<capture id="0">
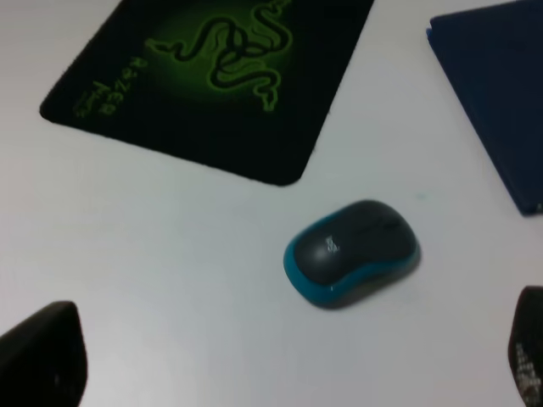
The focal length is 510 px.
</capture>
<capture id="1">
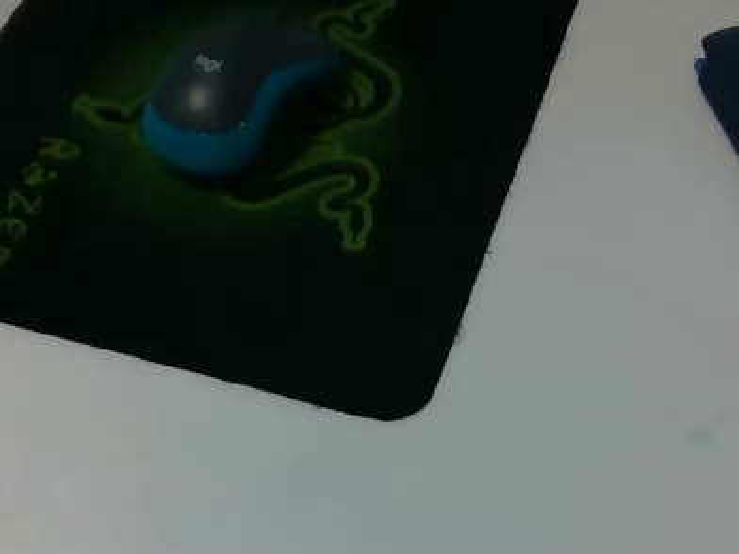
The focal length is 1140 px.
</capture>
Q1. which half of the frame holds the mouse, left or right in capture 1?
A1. Left

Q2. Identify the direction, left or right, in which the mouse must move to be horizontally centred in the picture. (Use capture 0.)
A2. Left

